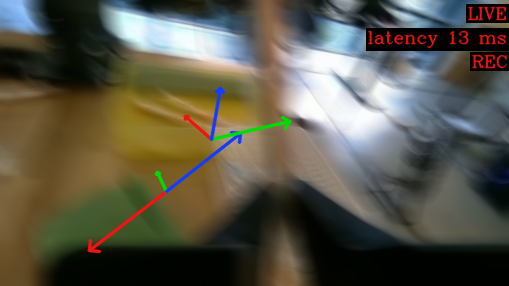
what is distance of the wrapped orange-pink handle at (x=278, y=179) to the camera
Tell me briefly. Roughly 9.5 centimetres from the viewpoint.
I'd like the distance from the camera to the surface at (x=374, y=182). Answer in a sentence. The surface at (x=374, y=182) sits about 187.0 centimetres away.
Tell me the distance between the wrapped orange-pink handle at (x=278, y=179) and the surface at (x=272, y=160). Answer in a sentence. It's about 0.7 centimetres.
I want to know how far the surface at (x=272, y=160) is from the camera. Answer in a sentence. It's 9.5 centimetres away.
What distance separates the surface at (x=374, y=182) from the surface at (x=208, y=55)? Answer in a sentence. My estimate is 198.5 centimetres.
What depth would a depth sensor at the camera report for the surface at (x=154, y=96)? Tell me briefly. 48.1 centimetres from the camera.
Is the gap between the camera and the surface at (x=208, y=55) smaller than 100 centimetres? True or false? False
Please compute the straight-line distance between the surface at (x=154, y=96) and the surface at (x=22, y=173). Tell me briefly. Best guess: 23.3 centimetres.
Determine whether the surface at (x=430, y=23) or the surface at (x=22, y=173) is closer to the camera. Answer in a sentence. The surface at (x=22, y=173) is closer.
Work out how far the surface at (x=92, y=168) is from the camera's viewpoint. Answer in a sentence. It's about 33.5 centimetres away.
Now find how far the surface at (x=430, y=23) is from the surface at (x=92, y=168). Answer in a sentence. They're about 508.9 centimetres apart.
